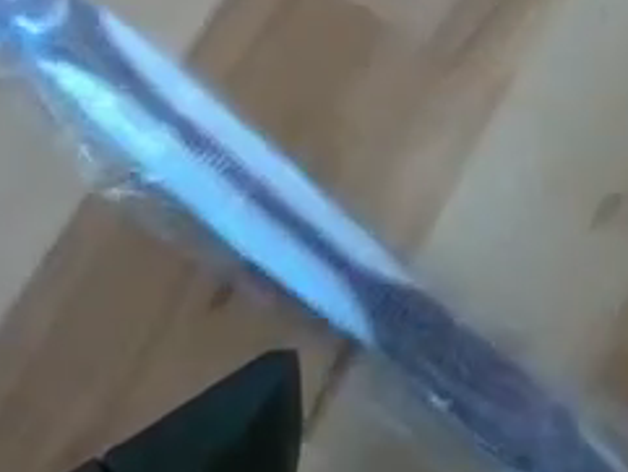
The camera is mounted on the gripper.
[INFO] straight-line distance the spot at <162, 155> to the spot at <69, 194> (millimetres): 13
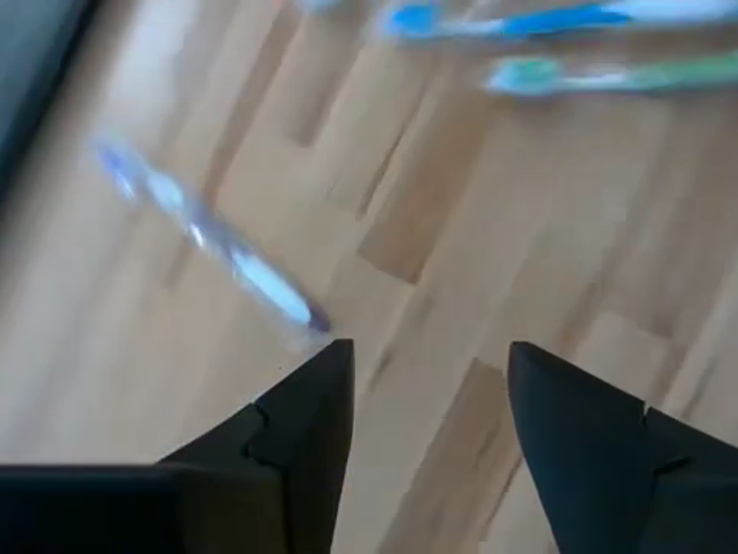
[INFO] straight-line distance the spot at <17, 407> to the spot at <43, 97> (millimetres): 204
